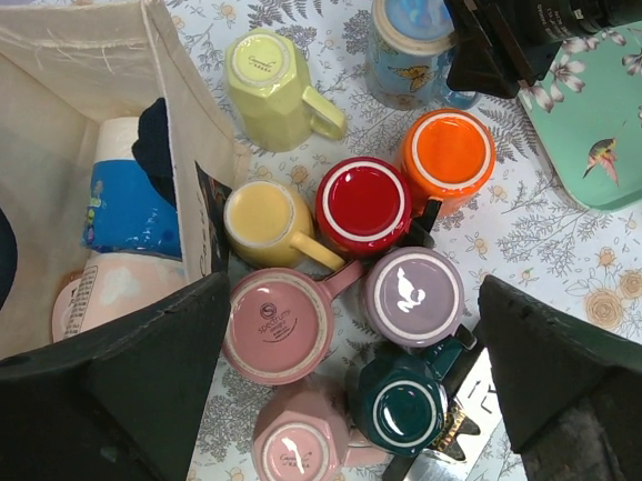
Which horizontal direction does the orange mug near [448, 157] take toward the pale yellow-green mug near [282, 109] in this image, right or left?
a) left
b) right
-> a
the spot where the red mug near [363, 206] is: what camera-relative move (left/right, up/down, forward/back) gets the yellow mug near [268, 217] there?
a) right by 7.6 cm / up by 1.0 cm / forward by 2.3 cm
b) left by 7.6 cm / up by 1.0 cm / forward by 2.3 cm
-> a
